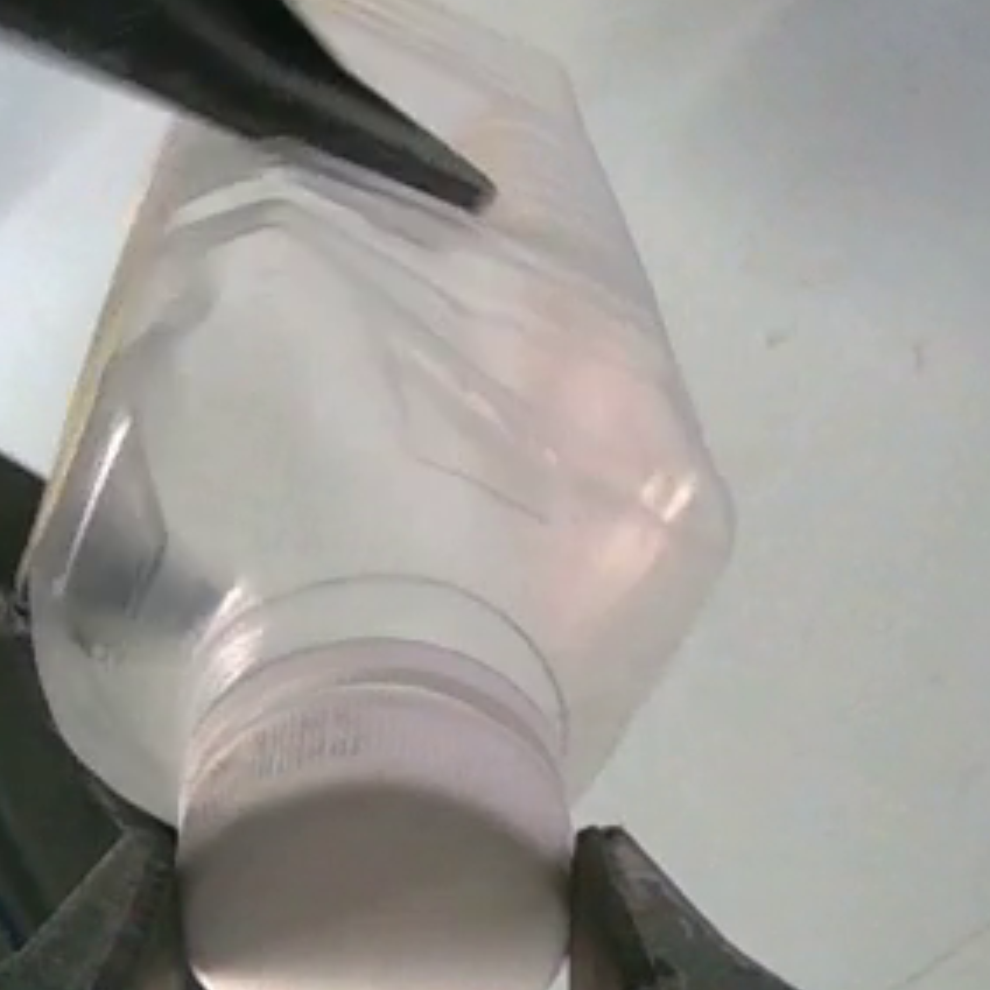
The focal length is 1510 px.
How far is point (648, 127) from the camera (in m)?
0.427
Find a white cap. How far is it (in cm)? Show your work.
Location: (379, 795)
Edge pixels: (180, 853), (568, 853)
Size in pixels = 568 - 180 = 388 px
Real size ≈ 3.5 cm
Depth = focal length * real size / size in pixels = 1510 * 3.5 / 388 = 13.6 cm
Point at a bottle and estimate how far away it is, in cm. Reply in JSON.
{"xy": [390, 515], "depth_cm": 17.2}
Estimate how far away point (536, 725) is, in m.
0.149
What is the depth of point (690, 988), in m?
0.099
